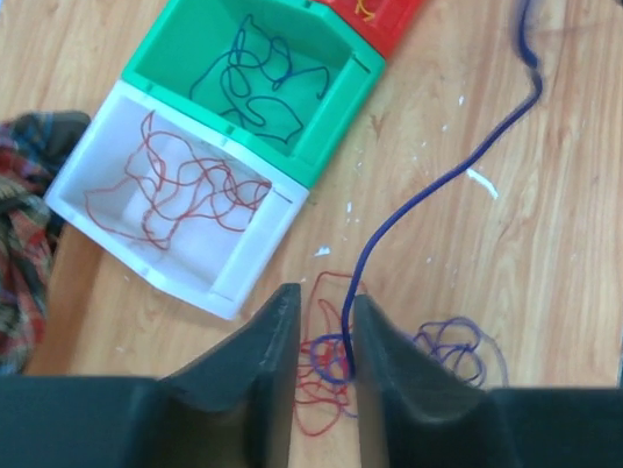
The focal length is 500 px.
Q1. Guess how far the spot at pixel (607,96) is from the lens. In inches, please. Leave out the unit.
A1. 14.5

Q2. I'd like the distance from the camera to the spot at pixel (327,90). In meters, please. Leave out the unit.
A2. 0.440

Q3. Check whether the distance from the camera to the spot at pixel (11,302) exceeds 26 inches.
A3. nope

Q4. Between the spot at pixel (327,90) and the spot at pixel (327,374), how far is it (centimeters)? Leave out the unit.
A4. 24.0

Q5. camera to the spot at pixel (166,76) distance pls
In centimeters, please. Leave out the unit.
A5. 44.6

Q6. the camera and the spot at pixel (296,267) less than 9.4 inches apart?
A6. nope

